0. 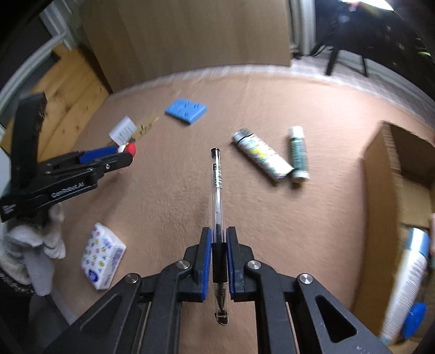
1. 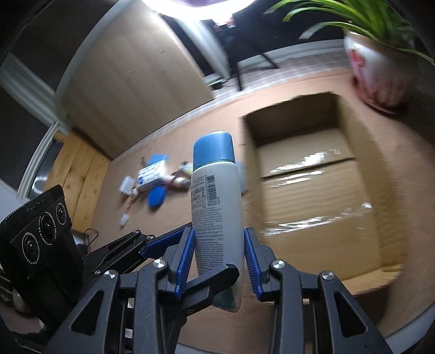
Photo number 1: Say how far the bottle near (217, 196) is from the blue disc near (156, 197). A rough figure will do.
~278 millimeters
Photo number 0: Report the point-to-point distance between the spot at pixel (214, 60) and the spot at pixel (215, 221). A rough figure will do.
The distance is about 357 millimeters.
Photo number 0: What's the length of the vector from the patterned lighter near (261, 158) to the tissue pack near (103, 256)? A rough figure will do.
Close to 214 millimeters.
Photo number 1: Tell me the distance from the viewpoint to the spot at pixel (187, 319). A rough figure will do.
Around 213 millimeters.
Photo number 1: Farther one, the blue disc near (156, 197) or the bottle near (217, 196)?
The blue disc is further away.
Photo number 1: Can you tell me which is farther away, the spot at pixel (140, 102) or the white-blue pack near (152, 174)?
The spot at pixel (140, 102) is further.
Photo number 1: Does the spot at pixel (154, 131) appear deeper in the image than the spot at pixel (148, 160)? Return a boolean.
true
